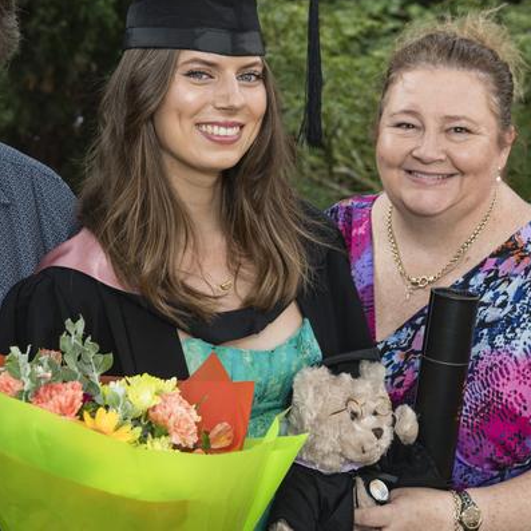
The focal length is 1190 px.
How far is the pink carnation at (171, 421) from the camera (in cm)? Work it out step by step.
Edge pixels: (157, 399), (198, 441)
Actual size ≈ 9.6 cm
Size in the image = sqrt((198 - 157)^2 + (441 - 399)^2) = 59 px
Depth = focal length * actual size / size in the image = 1190 * 9.6 / 59 = 193.6 cm
